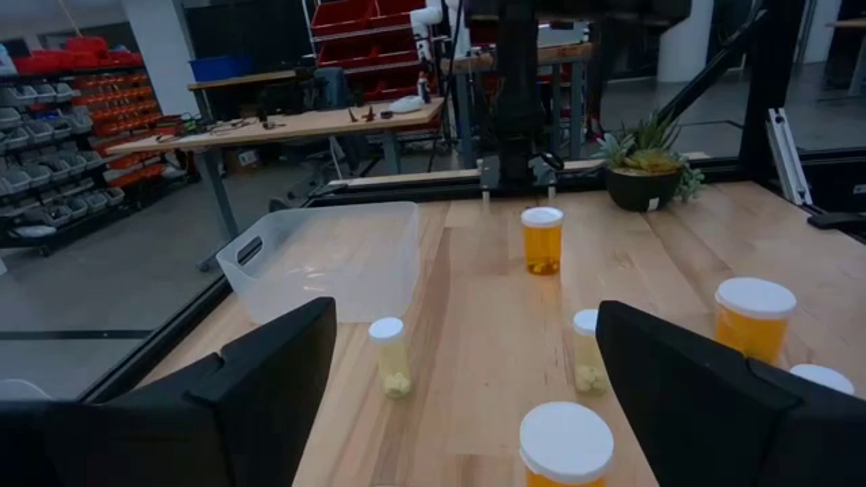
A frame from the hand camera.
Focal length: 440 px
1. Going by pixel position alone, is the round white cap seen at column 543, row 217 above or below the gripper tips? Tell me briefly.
The round white cap seen at column 543, row 217 appears above the gripper tips in the image.
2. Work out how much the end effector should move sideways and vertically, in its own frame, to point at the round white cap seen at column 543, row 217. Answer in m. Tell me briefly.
You'd move 0.104 metres to the right and 0.074 metres down.
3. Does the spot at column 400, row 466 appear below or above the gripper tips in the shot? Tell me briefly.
The spot at column 400, row 466 appears below the gripper tips in the shot.
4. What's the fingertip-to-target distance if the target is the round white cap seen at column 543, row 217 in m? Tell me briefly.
0.380 metres in a straight line.
